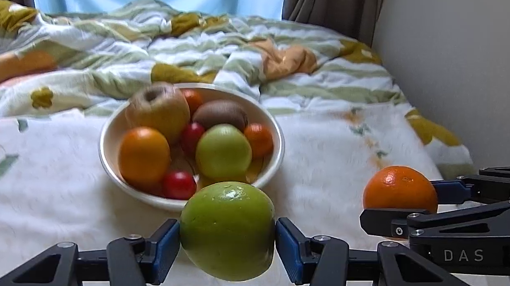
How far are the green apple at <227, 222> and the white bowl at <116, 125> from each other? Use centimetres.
Roughly 25.1cm.
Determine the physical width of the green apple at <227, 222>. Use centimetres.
Roughly 4.2cm.
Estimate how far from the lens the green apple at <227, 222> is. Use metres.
Roughly 0.127m.
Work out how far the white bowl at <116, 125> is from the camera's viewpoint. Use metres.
Roughly 0.335m.
